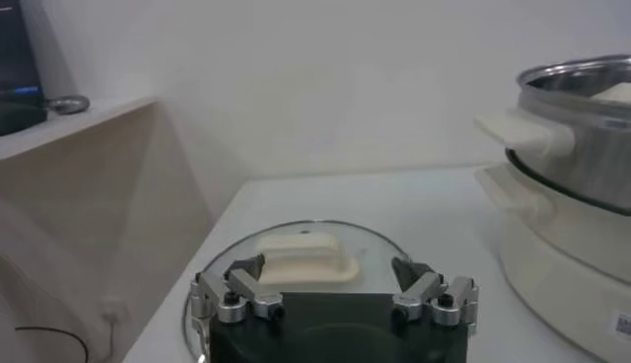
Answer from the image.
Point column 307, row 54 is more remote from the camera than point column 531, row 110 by 336 mm.
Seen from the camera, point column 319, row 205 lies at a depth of 572 mm.
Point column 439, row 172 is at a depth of 636 mm.
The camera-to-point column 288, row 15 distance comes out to 587 mm.
